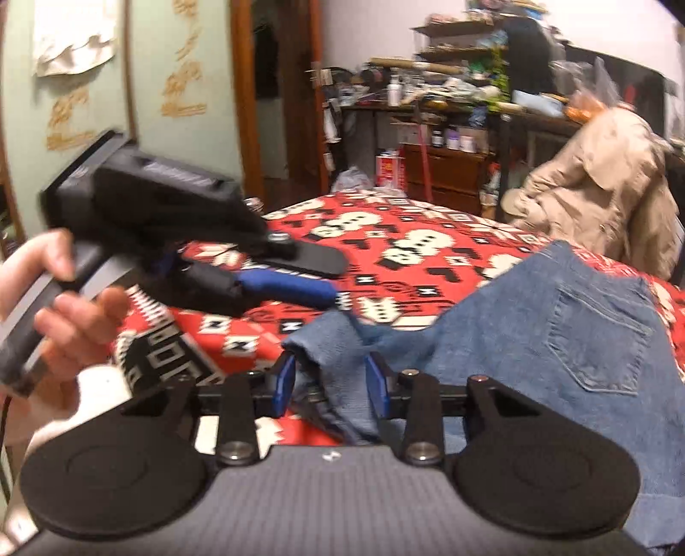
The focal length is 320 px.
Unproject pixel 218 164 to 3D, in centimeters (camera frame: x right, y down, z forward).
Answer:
(-64.6, -67.0, 165.0)

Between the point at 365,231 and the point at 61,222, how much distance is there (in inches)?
15.88

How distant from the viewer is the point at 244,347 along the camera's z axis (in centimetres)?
26.2

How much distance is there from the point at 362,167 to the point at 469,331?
2.25m

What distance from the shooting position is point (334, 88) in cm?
188.2

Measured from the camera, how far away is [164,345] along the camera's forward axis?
0.858ft

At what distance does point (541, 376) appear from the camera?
0.638ft

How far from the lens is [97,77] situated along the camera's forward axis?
3.172ft

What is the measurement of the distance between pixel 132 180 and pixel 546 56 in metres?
1.56

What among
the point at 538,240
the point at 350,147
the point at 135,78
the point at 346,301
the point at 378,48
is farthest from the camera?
the point at 350,147

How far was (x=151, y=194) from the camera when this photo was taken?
0.453ft

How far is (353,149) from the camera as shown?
237.9 centimetres

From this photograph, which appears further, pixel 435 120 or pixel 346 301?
pixel 435 120

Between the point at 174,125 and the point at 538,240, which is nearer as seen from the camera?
the point at 538,240

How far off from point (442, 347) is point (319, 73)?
2.06 meters

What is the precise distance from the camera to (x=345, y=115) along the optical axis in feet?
7.03

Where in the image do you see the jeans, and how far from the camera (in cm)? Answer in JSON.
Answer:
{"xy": [557, 342], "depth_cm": 21.6}

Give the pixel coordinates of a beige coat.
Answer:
(600, 180)

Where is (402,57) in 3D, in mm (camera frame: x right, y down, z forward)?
(472, -1500, 1710)
